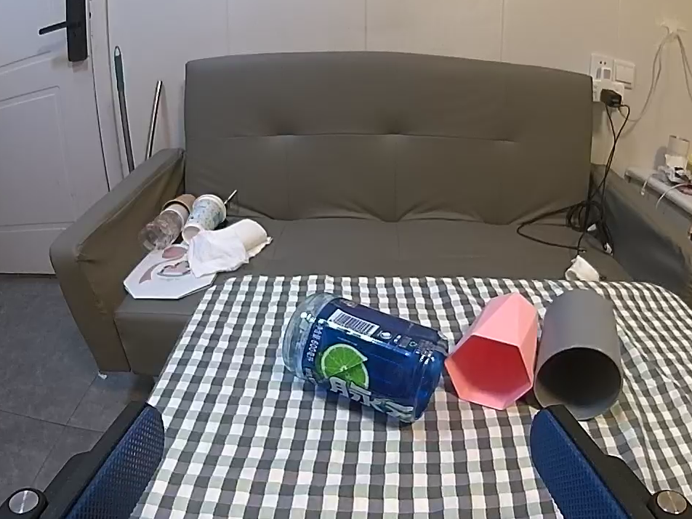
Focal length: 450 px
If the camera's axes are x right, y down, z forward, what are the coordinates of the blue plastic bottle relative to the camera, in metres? 0.023, 0.055, 0.295
